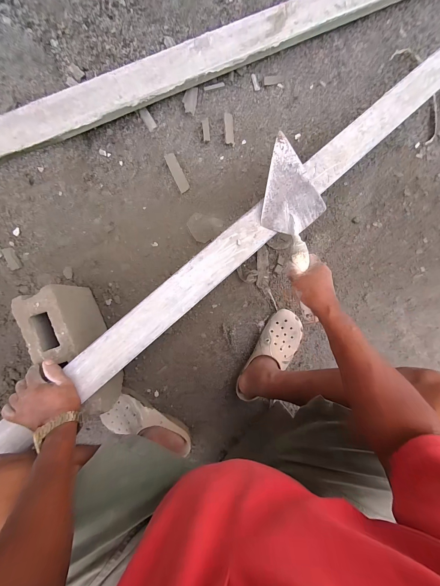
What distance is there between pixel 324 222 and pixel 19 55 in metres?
0.908

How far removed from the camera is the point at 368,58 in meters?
0.766

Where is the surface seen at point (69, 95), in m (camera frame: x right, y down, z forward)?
(-0.369, -0.485, 0.594)

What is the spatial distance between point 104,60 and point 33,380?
81.7 cm

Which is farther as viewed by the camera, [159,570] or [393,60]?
[393,60]

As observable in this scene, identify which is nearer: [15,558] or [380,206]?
[15,558]

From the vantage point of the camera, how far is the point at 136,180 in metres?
0.693

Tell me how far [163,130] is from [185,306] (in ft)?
1.728

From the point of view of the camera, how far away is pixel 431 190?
2.533 ft

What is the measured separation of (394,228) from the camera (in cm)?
76.0

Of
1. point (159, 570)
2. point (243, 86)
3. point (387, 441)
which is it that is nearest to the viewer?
point (159, 570)

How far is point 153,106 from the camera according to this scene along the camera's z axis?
0.685m

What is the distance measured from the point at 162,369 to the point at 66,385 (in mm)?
284

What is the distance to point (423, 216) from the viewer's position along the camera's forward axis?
0.764 metres

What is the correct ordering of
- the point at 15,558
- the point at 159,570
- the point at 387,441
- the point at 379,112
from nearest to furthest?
the point at 159,570
the point at 15,558
the point at 387,441
the point at 379,112

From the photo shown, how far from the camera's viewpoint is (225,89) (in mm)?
699

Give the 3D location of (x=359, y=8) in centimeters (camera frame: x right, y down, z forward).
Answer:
(39.5, -80.3, 68.4)

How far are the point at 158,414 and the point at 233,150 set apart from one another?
79.1 centimetres

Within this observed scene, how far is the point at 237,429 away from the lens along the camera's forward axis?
71.6 cm

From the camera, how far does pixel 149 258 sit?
0.700 meters

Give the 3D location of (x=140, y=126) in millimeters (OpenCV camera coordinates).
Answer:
(-222, -468, 681)

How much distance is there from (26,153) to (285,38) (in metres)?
0.744

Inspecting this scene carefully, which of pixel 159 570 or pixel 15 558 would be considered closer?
pixel 159 570
